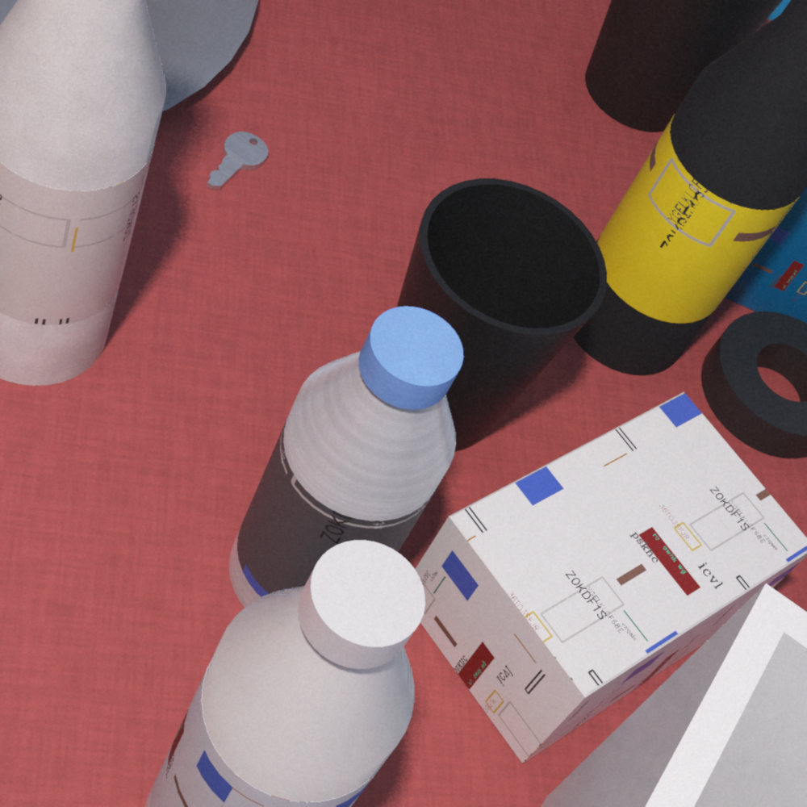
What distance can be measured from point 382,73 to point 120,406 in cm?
24.4

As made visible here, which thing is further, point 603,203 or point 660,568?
point 603,203

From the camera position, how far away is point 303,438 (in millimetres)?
501

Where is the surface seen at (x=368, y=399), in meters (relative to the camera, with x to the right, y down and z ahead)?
(-0.011, -0.001, 0.485)

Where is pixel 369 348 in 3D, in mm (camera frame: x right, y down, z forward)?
(-10, -17, 475)

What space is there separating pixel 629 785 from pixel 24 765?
21.1 centimetres

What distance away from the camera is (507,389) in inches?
23.71

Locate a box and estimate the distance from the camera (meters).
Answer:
[600, 571], 0.559 meters

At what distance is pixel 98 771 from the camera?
52.8 centimetres

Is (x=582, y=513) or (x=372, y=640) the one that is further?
(x=582, y=513)

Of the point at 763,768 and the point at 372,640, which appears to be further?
the point at 763,768

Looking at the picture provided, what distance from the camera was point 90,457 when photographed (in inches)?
23.45

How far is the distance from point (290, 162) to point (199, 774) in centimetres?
34.0

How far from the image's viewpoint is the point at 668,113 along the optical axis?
2.582 ft

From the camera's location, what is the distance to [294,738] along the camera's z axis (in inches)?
16.22

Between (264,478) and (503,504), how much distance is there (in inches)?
3.44

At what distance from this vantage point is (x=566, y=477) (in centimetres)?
57.9

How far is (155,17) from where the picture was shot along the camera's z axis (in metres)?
0.73
